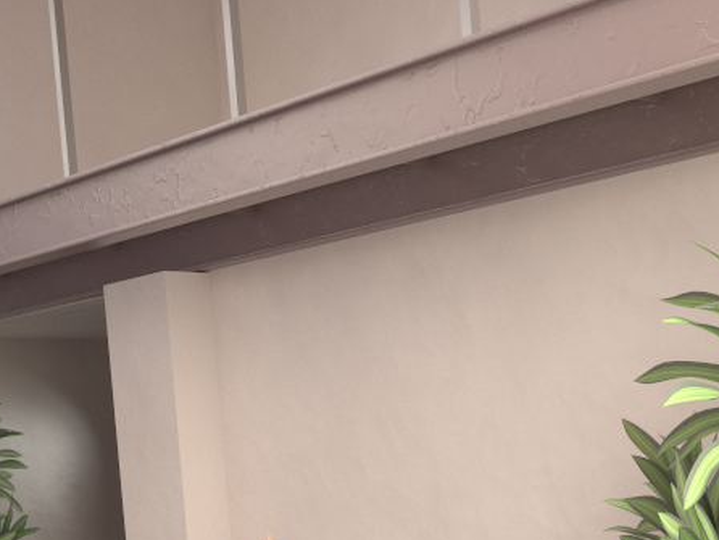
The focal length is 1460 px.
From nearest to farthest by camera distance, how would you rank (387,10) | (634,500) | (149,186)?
(634,500), (149,186), (387,10)

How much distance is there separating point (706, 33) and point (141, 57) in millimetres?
5579

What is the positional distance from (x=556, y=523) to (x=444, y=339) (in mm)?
692

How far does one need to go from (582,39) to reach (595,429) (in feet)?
4.06

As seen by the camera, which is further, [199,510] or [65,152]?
[199,510]

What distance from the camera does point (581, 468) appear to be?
4.01 m

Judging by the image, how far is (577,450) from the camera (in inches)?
158

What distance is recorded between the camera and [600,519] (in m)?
3.95

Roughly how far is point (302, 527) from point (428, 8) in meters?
3.11

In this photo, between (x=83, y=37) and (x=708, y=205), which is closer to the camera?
(x=708, y=205)

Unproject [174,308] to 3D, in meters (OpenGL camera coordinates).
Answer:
(-0.64, -0.15, -5.25)

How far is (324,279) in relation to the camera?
16.0 ft

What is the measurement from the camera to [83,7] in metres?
7.97

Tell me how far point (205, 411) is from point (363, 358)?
31.8 inches

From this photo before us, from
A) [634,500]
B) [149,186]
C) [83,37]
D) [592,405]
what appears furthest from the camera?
[83,37]

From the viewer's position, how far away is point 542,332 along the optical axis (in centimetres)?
414

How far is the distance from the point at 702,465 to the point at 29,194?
269cm

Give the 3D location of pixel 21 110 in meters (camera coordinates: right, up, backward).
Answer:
(-1.64, 0.74, -7.64)

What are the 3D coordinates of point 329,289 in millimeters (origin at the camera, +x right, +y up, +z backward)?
(-94, -69, -4854)

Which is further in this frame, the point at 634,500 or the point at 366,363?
the point at 366,363

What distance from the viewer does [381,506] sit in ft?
15.2

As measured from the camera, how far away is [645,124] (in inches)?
153

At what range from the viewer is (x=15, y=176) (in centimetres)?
756
